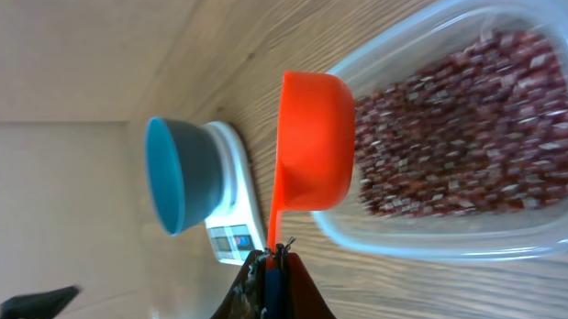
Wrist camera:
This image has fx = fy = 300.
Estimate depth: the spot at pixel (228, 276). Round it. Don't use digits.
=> Fifty-two centimetres
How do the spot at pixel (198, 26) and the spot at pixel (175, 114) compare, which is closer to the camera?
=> The spot at pixel (198, 26)
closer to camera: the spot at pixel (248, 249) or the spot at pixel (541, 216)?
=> The spot at pixel (541, 216)
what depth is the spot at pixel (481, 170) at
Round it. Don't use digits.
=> Sixteen centimetres
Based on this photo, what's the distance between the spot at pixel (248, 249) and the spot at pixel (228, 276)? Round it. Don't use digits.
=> Fourteen centimetres
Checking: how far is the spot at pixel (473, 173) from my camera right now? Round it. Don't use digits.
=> Seventeen centimetres
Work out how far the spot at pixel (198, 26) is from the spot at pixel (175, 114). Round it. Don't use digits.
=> Twenty-one centimetres
